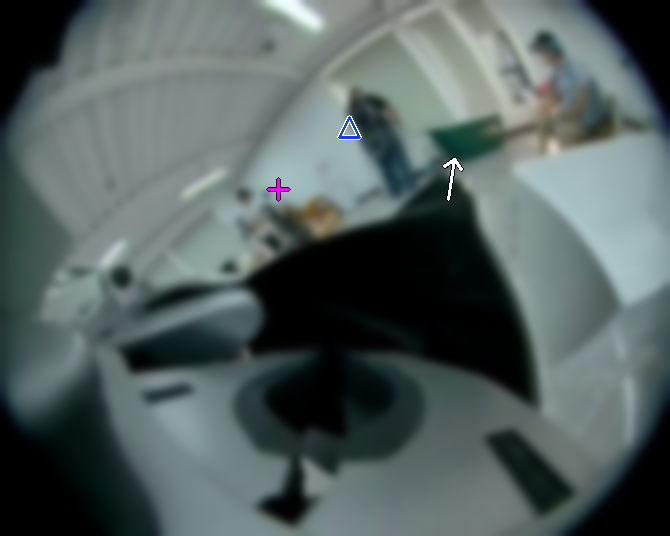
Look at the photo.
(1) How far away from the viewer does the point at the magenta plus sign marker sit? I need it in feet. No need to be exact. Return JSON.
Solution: {"value_ft": 13}
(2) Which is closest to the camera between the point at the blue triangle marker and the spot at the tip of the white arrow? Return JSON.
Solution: {"value": "spot at the tip of the white arrow"}
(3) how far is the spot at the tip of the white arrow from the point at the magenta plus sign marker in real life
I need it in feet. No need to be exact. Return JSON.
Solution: {"value_ft": 13}
